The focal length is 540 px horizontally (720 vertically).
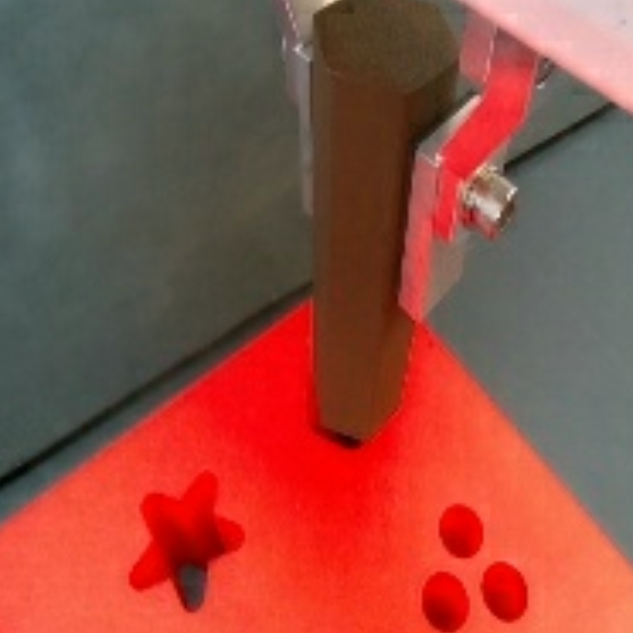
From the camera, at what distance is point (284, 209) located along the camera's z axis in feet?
0.96

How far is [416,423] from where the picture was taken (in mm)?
201

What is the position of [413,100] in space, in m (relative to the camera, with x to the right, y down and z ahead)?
(0.020, -0.034, 0.111)

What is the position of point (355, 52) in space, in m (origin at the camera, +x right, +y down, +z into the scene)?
(0.009, -0.042, 0.116)

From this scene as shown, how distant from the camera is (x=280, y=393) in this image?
211 millimetres

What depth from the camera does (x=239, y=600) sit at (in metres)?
0.17

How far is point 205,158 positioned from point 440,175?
0.19 meters

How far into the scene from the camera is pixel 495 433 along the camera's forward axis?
198 mm

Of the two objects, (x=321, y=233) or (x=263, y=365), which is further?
(x=263, y=365)

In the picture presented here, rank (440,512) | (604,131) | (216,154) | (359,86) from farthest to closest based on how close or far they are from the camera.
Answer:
(604,131) → (216,154) → (440,512) → (359,86)

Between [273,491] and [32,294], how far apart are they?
14.0 cm

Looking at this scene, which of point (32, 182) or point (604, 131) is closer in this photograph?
point (32, 182)

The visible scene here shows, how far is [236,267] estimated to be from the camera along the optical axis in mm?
285

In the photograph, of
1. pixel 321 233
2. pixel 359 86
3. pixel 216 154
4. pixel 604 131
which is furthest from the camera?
pixel 604 131

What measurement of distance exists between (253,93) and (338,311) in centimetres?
16.5

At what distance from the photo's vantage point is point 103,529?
0.18 m

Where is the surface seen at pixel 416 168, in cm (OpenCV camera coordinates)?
(2.3, -2.5, 12.0)

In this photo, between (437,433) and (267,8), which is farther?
(267,8)

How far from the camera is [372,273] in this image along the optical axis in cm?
13.8

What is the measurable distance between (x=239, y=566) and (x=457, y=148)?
12.3 cm

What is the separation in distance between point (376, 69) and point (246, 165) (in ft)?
0.59

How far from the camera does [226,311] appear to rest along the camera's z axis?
284 mm
